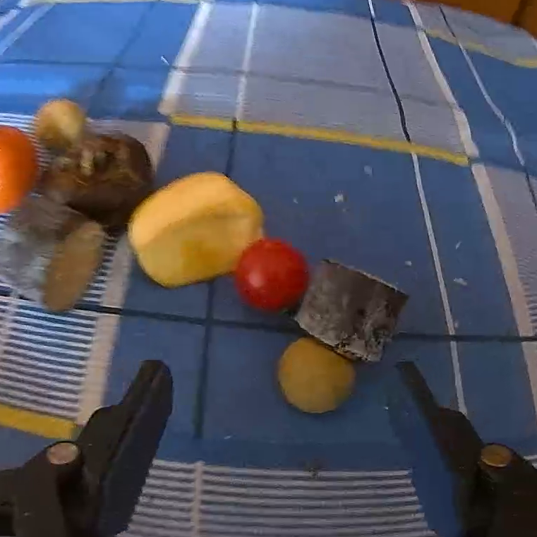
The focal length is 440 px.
One person says the big yellow fruit near (197, 229) is left of the dark brown fruit near (101, 175) in the camera view; another says right. Which word did the mistaken person use: right or left? Left.
If the robot visits the dark brown fruit near (101, 175) first and then the small yellow round fruit near (317, 374), which way does it travel between them, right or left? Right.
